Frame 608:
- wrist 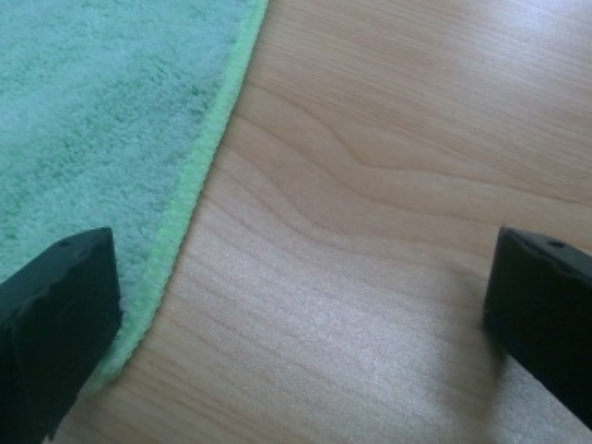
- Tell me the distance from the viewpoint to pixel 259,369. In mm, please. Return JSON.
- {"estimate_mm": 93}
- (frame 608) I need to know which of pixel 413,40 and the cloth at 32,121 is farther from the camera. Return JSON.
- {"estimate": "pixel 413,40"}
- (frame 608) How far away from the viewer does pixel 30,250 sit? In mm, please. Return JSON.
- {"estimate_mm": 90}
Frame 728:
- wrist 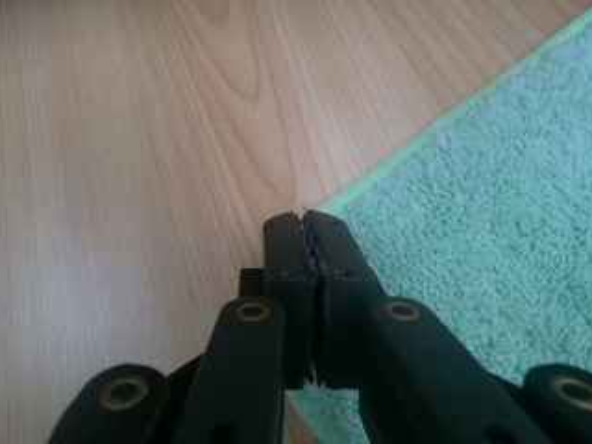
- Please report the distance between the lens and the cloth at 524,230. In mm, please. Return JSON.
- {"estimate_mm": 121}
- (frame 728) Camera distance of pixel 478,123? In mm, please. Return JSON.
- {"estimate_mm": 134}
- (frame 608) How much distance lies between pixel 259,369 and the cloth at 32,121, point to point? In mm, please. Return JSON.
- {"estimate_mm": 92}
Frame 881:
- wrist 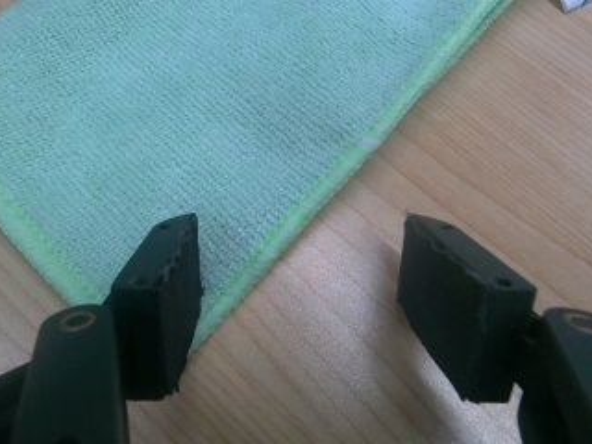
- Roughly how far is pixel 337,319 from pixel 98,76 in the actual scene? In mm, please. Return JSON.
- {"estimate_mm": 102}
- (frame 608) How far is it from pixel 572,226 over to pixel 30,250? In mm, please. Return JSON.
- {"estimate_mm": 141}
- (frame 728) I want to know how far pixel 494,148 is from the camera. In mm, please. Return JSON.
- {"estimate_mm": 130}
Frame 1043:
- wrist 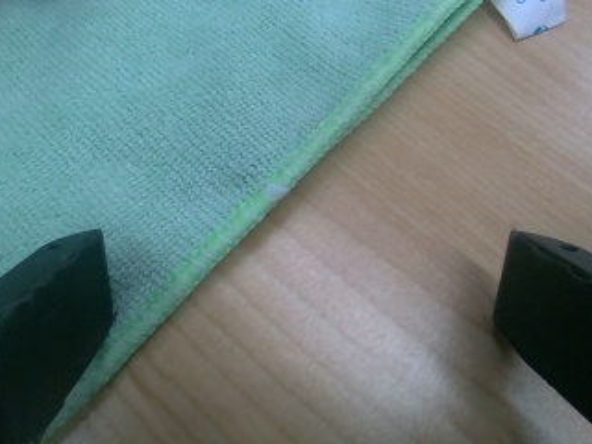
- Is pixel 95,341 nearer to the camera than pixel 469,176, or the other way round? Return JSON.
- {"estimate": "pixel 95,341"}
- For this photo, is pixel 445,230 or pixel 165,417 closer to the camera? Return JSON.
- {"estimate": "pixel 165,417"}
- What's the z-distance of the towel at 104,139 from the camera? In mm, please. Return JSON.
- {"estimate_mm": 95}
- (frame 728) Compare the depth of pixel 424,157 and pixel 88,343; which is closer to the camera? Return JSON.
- {"estimate": "pixel 88,343"}
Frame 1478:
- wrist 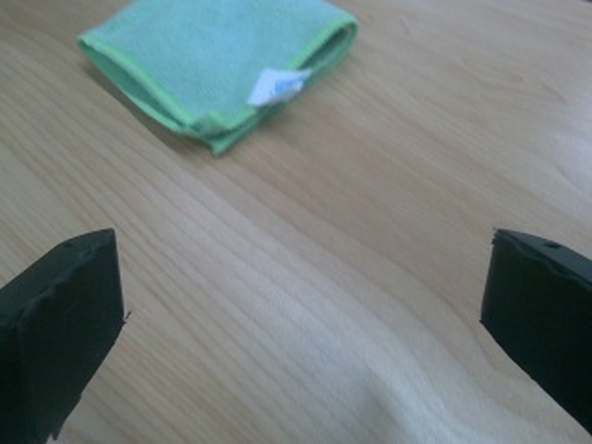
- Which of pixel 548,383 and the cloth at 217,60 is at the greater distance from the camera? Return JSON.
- {"estimate": "cloth at 217,60"}
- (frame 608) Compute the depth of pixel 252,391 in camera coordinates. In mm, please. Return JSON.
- {"estimate_mm": 91}
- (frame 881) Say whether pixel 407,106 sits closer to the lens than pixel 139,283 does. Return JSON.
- {"estimate": false}
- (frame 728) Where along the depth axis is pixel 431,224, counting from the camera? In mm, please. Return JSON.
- {"estimate_mm": 121}
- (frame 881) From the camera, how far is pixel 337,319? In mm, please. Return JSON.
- {"estimate_mm": 107}
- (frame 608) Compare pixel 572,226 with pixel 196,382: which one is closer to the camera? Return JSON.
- {"estimate": "pixel 196,382"}
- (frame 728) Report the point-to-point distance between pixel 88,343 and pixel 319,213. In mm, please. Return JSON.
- {"estimate_mm": 73}
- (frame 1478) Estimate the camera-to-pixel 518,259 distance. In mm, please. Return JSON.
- {"estimate_mm": 86}
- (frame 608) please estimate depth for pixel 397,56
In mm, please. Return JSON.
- {"estimate_mm": 143}
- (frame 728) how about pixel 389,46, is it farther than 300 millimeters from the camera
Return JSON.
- {"estimate": false}
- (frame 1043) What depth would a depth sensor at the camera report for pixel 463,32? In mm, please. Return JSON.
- {"estimate_mm": 138}
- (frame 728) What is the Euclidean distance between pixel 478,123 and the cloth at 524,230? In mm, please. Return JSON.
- {"estimate_mm": 38}
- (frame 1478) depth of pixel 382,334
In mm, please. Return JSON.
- {"estimate_mm": 162}
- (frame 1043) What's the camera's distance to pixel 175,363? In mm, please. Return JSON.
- {"estimate_mm": 91}
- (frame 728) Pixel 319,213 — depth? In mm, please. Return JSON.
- {"estimate_mm": 110}
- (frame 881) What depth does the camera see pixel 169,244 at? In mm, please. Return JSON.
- {"estimate_mm": 78}
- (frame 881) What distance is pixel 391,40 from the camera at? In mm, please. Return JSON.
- {"estimate_mm": 136}
